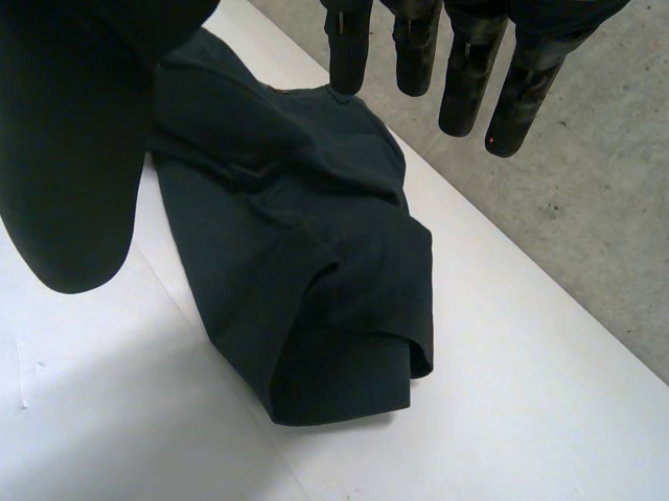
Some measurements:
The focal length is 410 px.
Please tell me the depth of the point at (368, 101) as seen from the camera. Report lengths in millimetres. No need to be exact. Digits only.
736

Tell me the distance from the viewpoint to the point at (644, 240). Report lengths in millimetres. No need to be exact. Digits only.
536

Determine whether the point at (500, 354) is positioned farther from the camera than the point at (487, 277).
No

Given the point at (43, 430) and the point at (533, 200), return the one farther from the camera.
point at (533, 200)

Where along the depth axis is the point at (459, 220), counting from the camera in millimetres? No need to be exact. Digits only.
604

Kindly provide the distance between the point at (43, 430) and the point at (500, 354). Report lengths in millimetres. No need to be exact. Digits only.
430

